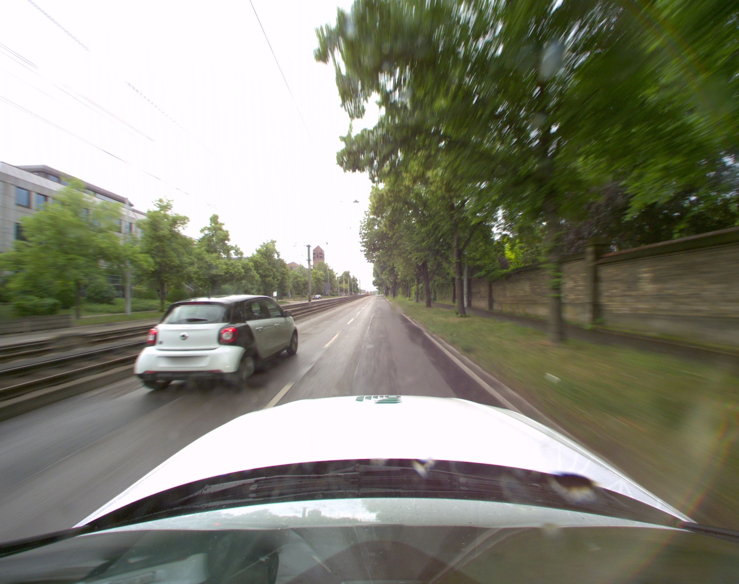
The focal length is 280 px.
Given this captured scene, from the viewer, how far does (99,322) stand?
733 inches

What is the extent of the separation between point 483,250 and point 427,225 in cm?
421

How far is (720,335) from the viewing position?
601 cm

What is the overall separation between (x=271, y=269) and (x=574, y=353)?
50706 millimetres

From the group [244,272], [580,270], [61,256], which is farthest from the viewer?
[244,272]

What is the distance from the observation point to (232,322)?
4368 mm

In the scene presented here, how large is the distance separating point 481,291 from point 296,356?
1663 cm

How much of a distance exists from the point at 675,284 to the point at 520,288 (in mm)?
7584

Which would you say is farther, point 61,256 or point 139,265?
point 139,265

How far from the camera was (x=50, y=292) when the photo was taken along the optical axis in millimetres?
22472

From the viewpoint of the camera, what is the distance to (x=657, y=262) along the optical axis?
743 cm

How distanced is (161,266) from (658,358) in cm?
3331

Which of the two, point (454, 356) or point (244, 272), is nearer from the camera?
point (454, 356)

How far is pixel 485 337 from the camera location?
756cm

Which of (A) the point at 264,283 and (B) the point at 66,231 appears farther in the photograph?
(A) the point at 264,283

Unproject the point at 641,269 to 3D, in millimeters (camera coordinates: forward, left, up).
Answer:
(7883, -7592, 599)

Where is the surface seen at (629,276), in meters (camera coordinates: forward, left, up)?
(8.23, -7.59, 0.42)

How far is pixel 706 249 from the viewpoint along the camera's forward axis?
6306mm

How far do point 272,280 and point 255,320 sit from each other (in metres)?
46.1

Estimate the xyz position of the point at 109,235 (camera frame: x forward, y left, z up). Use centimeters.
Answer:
(1888, 1813, 372)

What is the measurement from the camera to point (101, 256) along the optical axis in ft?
66.7

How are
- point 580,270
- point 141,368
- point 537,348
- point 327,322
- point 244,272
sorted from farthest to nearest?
point 244,272, point 327,322, point 580,270, point 537,348, point 141,368

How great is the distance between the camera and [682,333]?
22.1 ft
